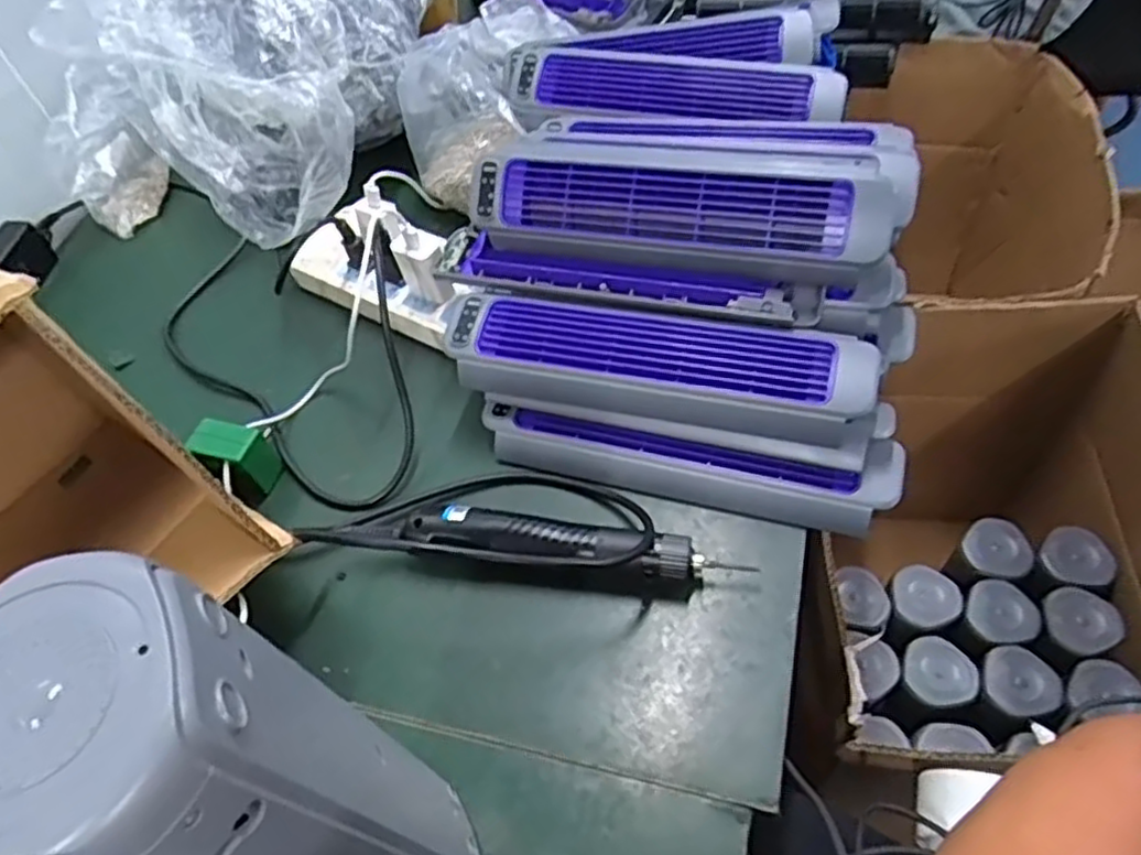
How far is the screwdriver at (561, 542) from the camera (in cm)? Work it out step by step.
Edge pixels: (408, 521), (757, 569)
Actual size across the line of sight ≈ 23.7 cm
Apparent size = √((757 - 408)² + (569 - 521)²) = 352 px
Focal length ≈ 770 px
Distance from the camera = focal length · actual size / apparent size = 770 · 23.7 / 352 = 51.8 cm
